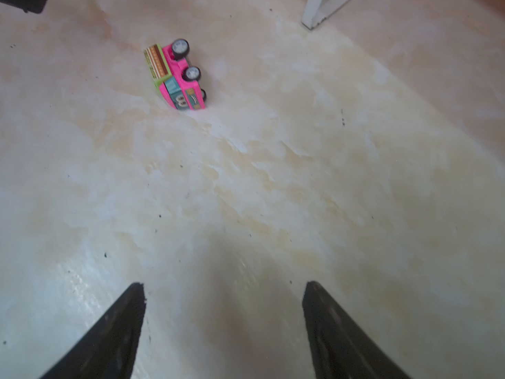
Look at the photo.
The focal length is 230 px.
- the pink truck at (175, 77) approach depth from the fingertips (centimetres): 10.8
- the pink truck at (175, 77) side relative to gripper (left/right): left
